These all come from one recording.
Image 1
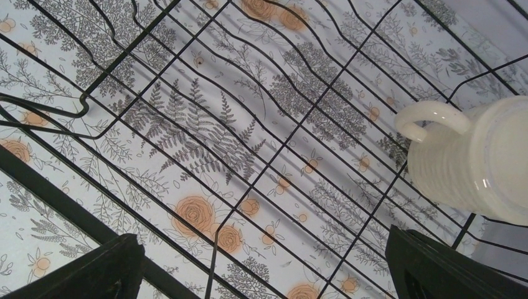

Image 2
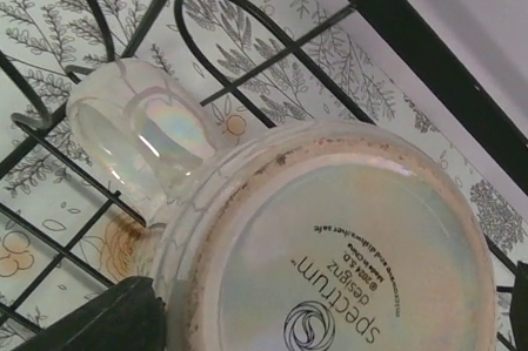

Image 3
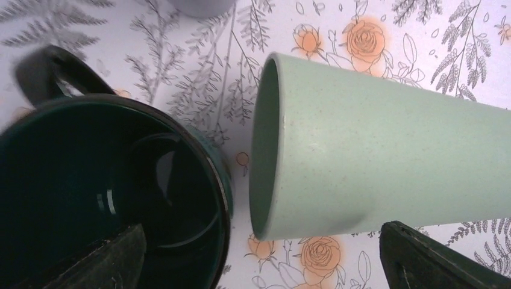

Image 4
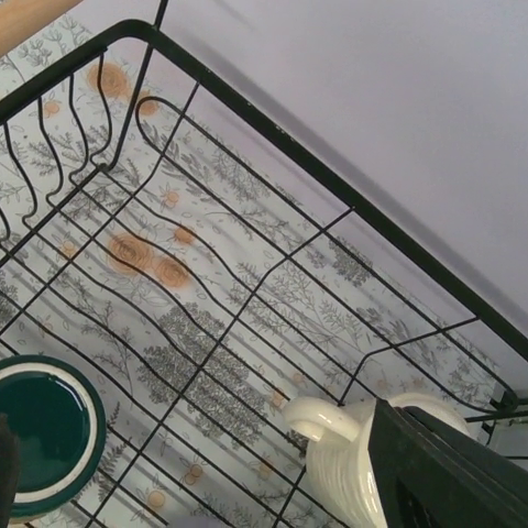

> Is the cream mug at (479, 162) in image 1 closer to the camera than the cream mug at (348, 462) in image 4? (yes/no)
Yes.
